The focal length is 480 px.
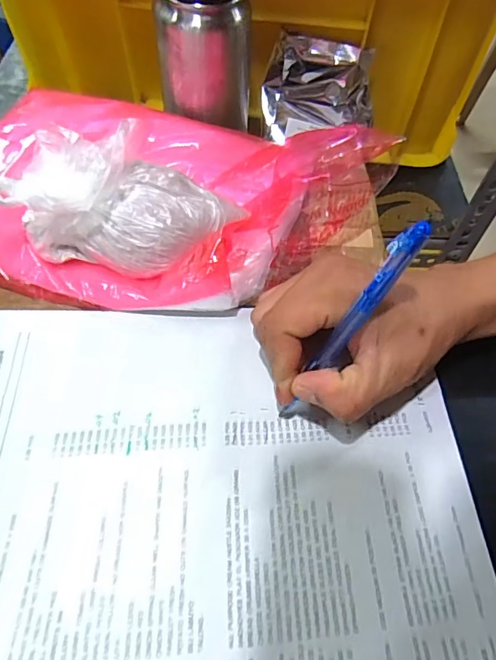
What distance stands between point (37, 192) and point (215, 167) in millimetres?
133

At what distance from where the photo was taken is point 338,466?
267 millimetres

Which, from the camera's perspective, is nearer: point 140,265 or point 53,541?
point 53,541

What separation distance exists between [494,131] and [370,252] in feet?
5.468

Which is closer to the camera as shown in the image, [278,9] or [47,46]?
[278,9]

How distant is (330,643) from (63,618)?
0.113 m

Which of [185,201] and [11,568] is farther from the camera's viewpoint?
[185,201]

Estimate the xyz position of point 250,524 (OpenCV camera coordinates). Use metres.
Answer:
(0.003, 0.089, 0.252)

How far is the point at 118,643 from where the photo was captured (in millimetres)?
227

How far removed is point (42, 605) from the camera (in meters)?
0.236

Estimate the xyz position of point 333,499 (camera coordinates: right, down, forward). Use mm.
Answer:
(45, 81, 259)

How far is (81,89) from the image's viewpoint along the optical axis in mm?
492

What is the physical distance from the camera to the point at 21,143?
13.37 inches

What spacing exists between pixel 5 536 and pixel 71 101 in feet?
1.056

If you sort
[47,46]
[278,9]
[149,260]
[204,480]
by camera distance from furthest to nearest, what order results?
[47,46]
[278,9]
[149,260]
[204,480]

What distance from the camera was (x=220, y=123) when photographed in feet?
1.304

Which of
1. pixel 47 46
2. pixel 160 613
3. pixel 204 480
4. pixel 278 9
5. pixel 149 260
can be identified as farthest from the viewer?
pixel 47 46

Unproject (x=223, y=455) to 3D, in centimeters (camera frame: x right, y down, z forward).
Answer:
(-1.1, 6.1, 26.7)

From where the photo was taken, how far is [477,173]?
160.1 centimetres

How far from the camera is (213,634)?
23.0cm

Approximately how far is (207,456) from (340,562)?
80mm

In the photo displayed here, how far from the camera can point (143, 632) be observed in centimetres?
22.9
